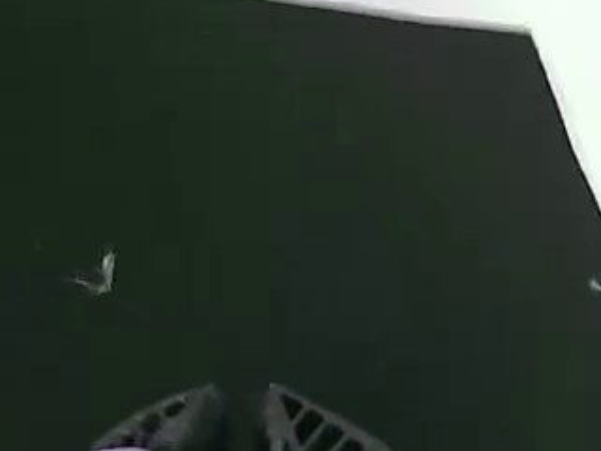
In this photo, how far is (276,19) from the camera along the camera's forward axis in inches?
17.59

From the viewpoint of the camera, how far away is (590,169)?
480 mm

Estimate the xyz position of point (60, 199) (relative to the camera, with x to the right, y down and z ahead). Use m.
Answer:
(-0.094, -0.010, 0.336)

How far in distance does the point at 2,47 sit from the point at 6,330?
13.4 centimetres

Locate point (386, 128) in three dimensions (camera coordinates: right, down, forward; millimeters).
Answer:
(44, -49, 433)

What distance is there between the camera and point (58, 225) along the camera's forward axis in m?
0.33

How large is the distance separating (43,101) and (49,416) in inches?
5.51

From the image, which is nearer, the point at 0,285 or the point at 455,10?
the point at 0,285

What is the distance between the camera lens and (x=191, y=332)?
1.066ft

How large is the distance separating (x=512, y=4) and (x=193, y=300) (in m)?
0.32

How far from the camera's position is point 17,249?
31.6cm

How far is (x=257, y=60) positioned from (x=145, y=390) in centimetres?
18.8

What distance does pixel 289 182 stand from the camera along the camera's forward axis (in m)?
0.39

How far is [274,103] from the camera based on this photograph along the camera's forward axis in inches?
16.18

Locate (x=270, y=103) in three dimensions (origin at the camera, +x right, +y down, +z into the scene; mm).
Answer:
(-14, -58, 410)

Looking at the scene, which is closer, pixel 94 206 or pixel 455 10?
pixel 94 206

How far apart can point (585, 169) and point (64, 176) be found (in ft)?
0.96

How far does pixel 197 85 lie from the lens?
39.9cm

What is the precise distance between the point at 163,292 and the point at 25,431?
77 millimetres

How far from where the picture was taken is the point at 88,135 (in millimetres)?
360

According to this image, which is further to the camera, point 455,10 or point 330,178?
point 455,10
